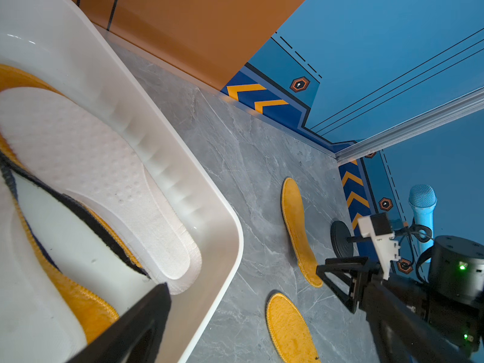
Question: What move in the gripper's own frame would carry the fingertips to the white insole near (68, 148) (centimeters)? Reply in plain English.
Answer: The move is 19.3 centimeters left, 2.4 centimeters up and 12.5 centimeters forward.

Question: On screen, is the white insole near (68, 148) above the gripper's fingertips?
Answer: Yes.

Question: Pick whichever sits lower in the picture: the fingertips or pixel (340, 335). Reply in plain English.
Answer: In the picture, pixel (340, 335) appears lower than the fingertips.

